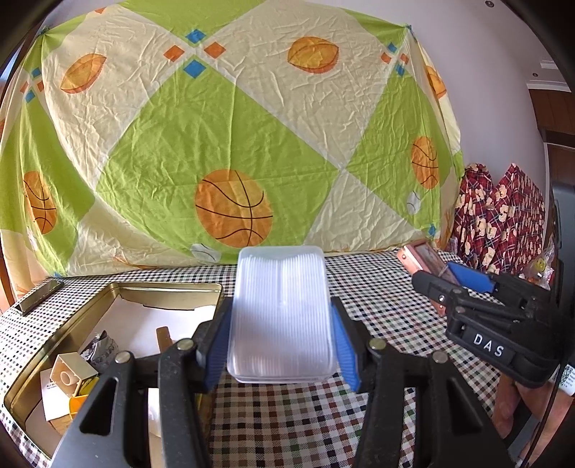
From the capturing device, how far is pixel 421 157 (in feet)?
1.652

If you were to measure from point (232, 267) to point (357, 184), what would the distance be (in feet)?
1.127

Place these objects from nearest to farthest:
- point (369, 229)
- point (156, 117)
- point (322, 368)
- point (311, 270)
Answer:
point (322, 368) < point (311, 270) < point (156, 117) < point (369, 229)

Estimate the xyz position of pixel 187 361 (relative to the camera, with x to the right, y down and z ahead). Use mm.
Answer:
(-33, 41, 65)

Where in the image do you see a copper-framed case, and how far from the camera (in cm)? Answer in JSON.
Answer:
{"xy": [420, 257], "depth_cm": 16.1}

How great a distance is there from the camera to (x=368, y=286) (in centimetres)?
38.6

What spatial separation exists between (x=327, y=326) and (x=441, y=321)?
27.7 centimetres

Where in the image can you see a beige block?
(70,374)

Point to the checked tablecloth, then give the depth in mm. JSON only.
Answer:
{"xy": [377, 316], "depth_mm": 289}

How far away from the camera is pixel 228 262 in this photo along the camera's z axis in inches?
18.53

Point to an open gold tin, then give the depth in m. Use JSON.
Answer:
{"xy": [118, 291], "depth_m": 0.276}

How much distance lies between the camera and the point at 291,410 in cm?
15.5

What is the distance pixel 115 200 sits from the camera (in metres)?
0.353

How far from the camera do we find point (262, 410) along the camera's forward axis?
0.505ft

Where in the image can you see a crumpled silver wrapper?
(100, 347)

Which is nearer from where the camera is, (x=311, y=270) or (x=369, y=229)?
(x=311, y=270)

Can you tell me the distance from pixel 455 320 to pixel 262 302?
110mm

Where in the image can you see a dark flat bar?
[39, 297]

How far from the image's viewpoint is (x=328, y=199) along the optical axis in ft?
1.535

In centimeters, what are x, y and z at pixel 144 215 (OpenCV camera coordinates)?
(-27.7, -6.3, 38.1)

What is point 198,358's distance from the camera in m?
0.068

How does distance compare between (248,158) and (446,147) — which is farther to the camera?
(446,147)

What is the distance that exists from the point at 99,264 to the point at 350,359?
0.544m
